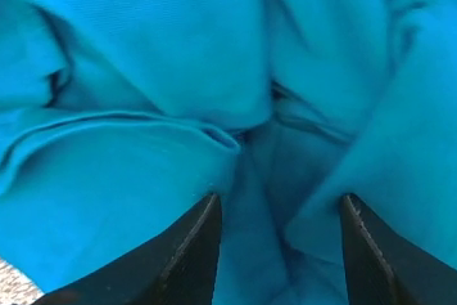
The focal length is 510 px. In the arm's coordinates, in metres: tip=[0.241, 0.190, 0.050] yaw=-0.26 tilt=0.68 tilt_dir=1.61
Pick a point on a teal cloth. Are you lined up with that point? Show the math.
Teal cloth: pixel (131, 21)
Where the gripper would land, going straight down: (292, 187)
Offset right in the picture ≈ -0.032 m
Offset up in the picture ≈ 0.053 m
Picture right, in the arm's axes = (cos(yaw), sin(yaw)) = (cos(-0.26), sin(-0.26)) = (0.966, -0.257)
Picture up, in the arm's axes = (-sin(yaw), cos(yaw)) = (0.257, 0.966)
Move = offset right × picture right + offset up × picture up = -0.032 × (0.966, -0.257) + 0.053 × (0.257, 0.966) = (-0.017, 0.059) m
Goal = tip + move = (0.241, 0.190) + (-0.017, 0.059) = (0.224, 0.249) m
Distance to move = √((-0.017)² + 0.059²) = 0.061 m
Lined up (within 0.02 m)? 0.061 ≥ 0.02, so no
